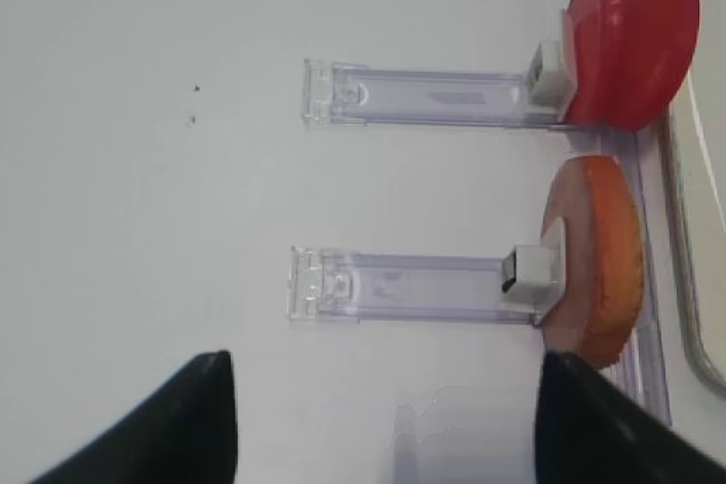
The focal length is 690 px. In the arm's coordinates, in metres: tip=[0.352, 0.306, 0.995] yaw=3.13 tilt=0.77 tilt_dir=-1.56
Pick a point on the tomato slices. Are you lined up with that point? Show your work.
Tomato slices: pixel (633, 48)
Where the gripper would land, going straight down: (388, 458)
Gap right in the picture ≈ 0.124 m
Gap up in the picture ≈ 0.187 m
Picture right, in the arm's axes = (cos(yaw), sin(yaw)) = (cos(3.13), sin(3.13)) = (-1.000, 0.012)
Picture up, in the arm's axes = (-sin(yaw), cos(yaw)) = (-0.012, -1.000)
Move = gap right × picture right + gap up × picture up = 0.124 × (-1.000, 0.012) + 0.187 × (-0.012, -1.000) = (-0.126, -0.186) m
Goal = tip + move = (0.352, 0.306) + (-0.126, -0.186) = (0.226, 0.120) m
Distance to move = √((-0.126)² + (-0.186)²) = 0.225 m
Lined up (within 0.02 m)? 0.225 ≥ 0.02, so no
